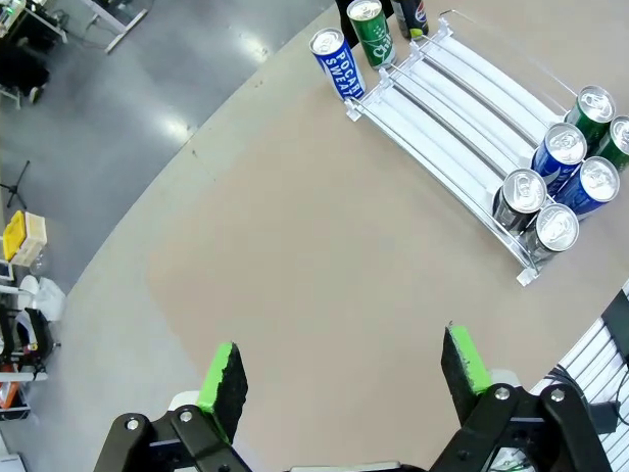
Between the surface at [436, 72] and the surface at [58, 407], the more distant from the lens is the surface at [58, 407].
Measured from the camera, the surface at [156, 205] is 1.898 meters away.
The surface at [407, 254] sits 0.513 meters from the camera.
